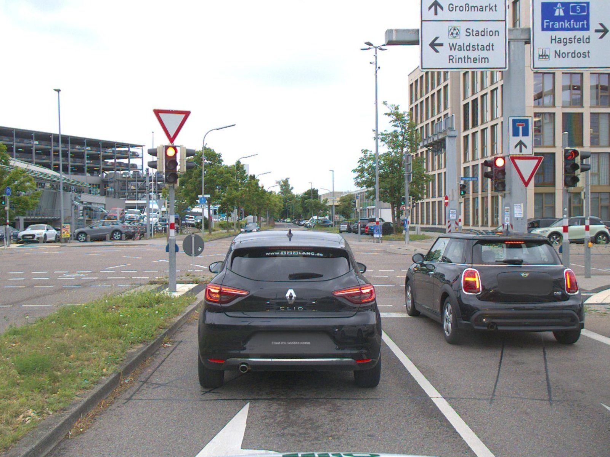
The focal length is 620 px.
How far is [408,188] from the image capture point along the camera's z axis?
178 feet

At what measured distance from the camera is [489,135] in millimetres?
64917

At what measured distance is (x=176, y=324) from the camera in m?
8.49

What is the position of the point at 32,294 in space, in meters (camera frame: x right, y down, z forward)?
(-6.14, 1.42, 13.83)

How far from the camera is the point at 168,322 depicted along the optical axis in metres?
8.71

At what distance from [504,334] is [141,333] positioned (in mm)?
4985

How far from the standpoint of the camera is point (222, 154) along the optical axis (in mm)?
56159

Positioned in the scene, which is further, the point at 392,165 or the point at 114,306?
the point at 392,165

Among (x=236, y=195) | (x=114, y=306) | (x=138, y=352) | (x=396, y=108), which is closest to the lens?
(x=138, y=352)

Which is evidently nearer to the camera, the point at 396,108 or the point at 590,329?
the point at 590,329

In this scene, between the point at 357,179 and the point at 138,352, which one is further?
the point at 357,179

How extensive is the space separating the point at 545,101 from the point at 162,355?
57211 mm

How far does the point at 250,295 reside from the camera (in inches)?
208

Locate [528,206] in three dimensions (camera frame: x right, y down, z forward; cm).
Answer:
(2050, -189, 5679)

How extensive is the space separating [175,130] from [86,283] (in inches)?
215

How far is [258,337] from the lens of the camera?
5.29 m

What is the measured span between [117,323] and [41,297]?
578 cm

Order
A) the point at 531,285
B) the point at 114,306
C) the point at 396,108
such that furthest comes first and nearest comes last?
the point at 396,108 > the point at 114,306 > the point at 531,285

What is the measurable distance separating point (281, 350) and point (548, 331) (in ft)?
17.2

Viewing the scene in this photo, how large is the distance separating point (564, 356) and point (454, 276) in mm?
1546

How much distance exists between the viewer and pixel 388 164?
186ft

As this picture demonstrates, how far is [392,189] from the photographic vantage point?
5780cm

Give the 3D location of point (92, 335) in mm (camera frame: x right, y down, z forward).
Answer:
(-2632, 1261, 7607)
